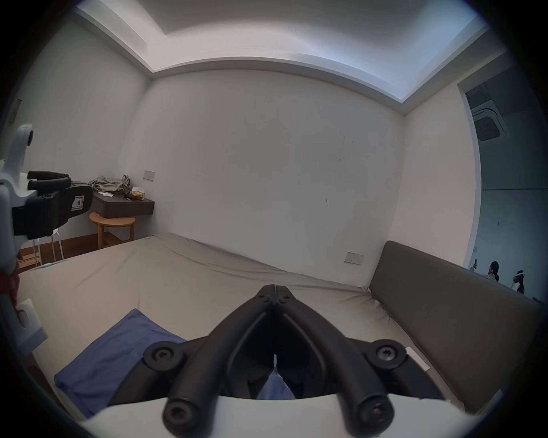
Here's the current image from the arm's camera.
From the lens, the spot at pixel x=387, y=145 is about 1.20 m away.
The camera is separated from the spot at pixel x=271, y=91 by 1.23 m.
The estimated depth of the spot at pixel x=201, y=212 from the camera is 1.37 m.
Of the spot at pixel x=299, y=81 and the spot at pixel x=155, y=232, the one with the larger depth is the spot at pixel x=155, y=232.
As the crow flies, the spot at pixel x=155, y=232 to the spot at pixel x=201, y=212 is 0.64 m.
